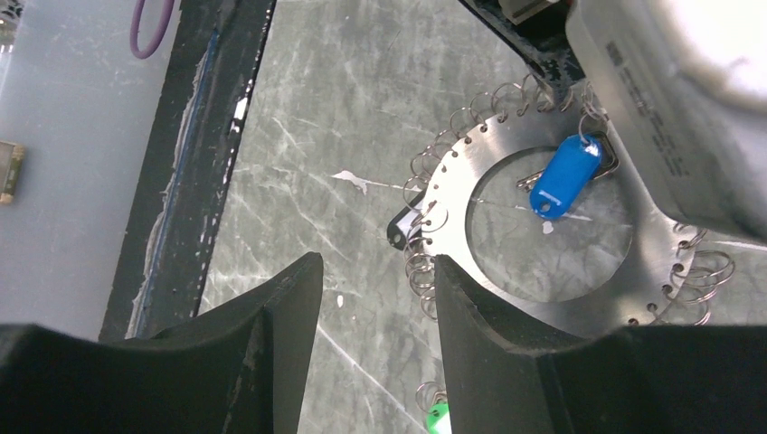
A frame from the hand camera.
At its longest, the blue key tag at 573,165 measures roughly 2 inches.
